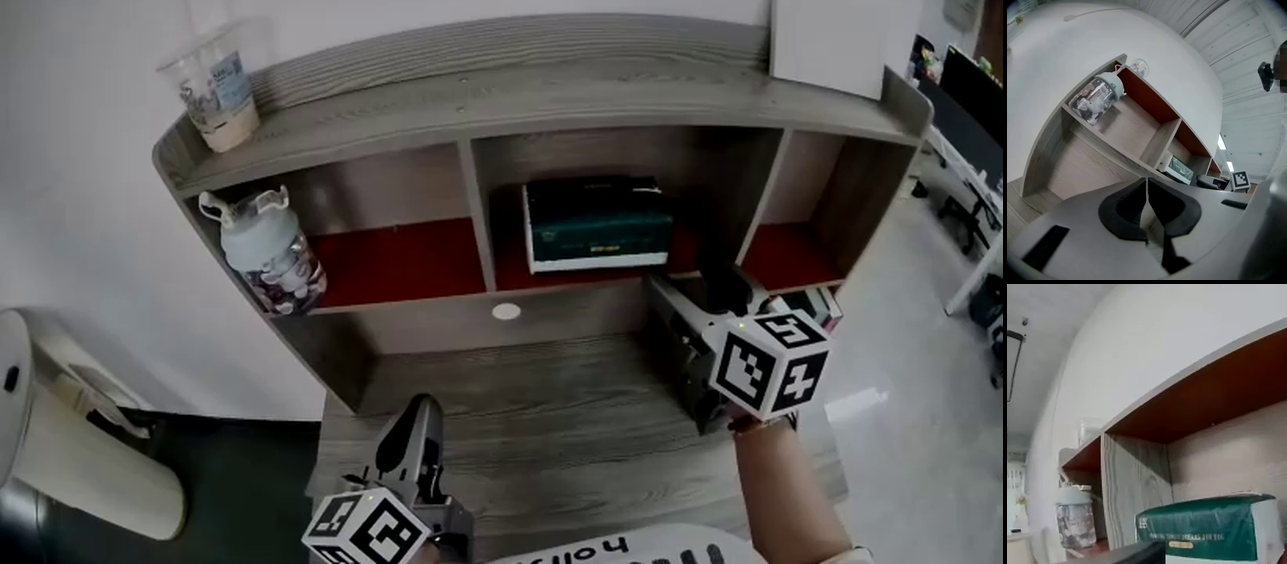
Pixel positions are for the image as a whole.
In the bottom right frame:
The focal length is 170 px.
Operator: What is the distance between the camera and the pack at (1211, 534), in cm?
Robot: I'd estimate 11.9 cm.
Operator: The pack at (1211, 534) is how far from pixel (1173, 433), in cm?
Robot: About 20.4 cm.
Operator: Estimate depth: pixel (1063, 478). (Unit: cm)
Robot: 47.9 cm from the camera.
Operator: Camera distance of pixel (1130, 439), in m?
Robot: Pixel (1130, 439) sits about 0.313 m away.
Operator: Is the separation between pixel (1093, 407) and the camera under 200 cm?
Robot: Yes.
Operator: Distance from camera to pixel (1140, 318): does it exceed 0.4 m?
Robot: Yes.
